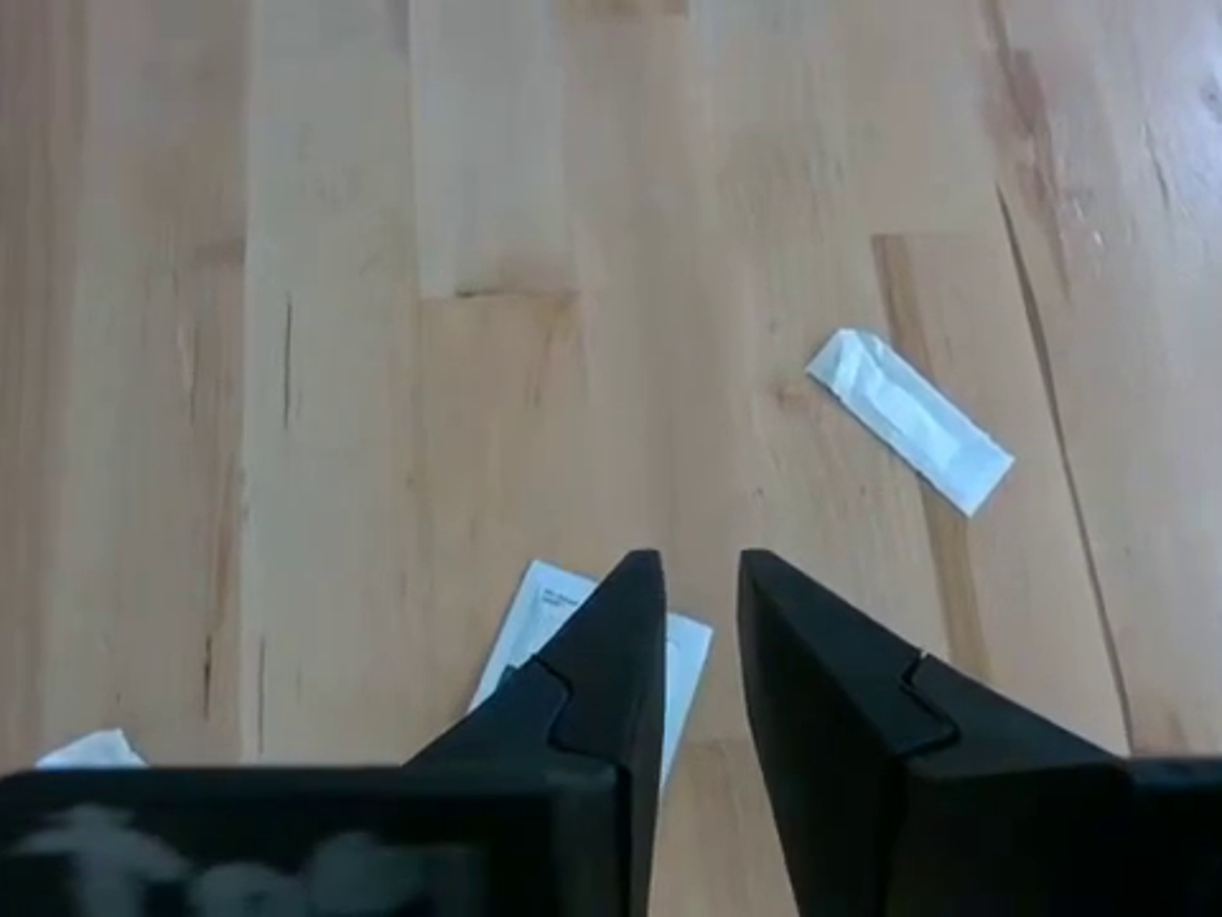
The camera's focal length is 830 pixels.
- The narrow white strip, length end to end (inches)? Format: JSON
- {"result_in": 2.4}
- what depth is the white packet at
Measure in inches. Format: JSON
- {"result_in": 8.1}
